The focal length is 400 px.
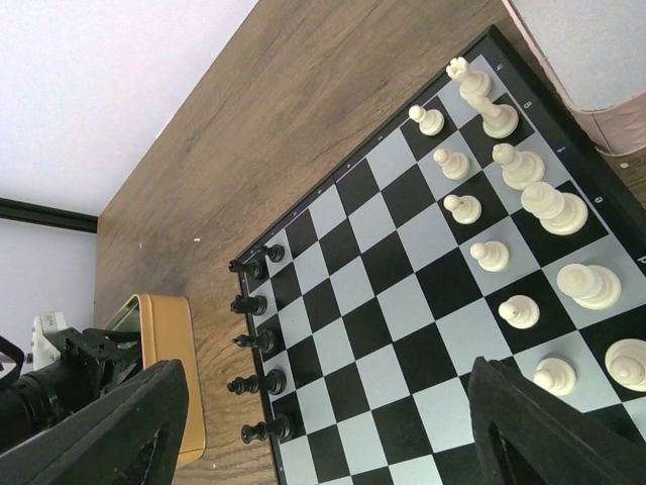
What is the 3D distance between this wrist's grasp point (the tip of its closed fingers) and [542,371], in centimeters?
13.0

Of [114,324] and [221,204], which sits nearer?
[221,204]

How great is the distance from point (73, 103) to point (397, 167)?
554 mm

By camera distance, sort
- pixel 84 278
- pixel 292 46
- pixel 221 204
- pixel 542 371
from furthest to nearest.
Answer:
pixel 84 278 → pixel 221 204 → pixel 292 46 → pixel 542 371

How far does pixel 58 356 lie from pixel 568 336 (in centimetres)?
47.2

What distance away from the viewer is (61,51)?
1.676ft

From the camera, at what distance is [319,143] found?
34.8cm

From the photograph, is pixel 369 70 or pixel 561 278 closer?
pixel 561 278

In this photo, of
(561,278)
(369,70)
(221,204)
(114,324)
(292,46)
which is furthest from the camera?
(114,324)

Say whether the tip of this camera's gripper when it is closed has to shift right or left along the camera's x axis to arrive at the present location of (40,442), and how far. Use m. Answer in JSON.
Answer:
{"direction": "left", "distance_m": 0.044}

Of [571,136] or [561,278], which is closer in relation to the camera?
[561,278]

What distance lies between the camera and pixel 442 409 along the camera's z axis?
0.21 metres

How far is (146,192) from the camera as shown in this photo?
633 mm

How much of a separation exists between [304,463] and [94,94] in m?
0.58

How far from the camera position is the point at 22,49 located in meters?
0.50

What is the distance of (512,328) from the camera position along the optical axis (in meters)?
0.19

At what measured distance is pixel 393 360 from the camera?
0.785 ft

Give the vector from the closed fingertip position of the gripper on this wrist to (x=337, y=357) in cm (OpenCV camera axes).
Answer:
(1.0, 4.4, 17.5)

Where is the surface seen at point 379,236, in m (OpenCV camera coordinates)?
(0.039, -0.004, 0.263)

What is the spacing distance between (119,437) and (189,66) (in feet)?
1.96

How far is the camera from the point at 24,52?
1.651 ft

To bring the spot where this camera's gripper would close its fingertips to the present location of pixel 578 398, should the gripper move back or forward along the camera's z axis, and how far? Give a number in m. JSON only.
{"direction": "forward", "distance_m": 0.075}

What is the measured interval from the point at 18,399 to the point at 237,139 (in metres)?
0.33

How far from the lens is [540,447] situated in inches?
2.57

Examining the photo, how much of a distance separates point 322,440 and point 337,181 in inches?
7.28

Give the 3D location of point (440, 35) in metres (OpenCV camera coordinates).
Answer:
(0.084, -0.145, 0.274)

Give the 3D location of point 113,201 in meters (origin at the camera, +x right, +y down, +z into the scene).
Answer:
(-0.401, -0.079, 0.756)
